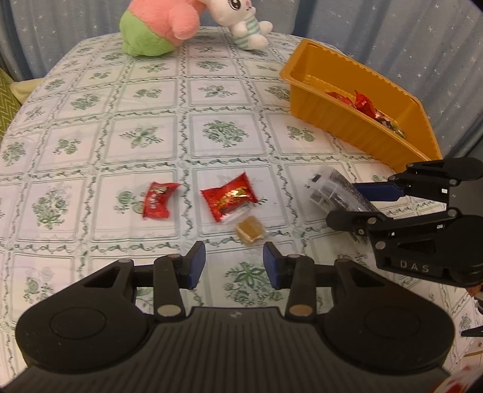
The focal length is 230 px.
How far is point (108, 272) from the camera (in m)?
0.079
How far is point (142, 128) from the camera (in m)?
0.246
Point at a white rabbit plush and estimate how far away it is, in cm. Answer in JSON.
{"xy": [234, 14], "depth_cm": 32.4}
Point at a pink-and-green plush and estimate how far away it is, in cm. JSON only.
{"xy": [153, 27], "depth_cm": 28.2}
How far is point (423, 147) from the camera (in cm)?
26.5
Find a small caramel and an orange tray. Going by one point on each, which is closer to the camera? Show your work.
Small caramel: pixel (250, 229), depth ≈ 18.7 cm
Orange tray: pixel (316, 70), depth ≈ 36.5 cm
Compare the depths: 18.7 < 36.5
Answer: small caramel
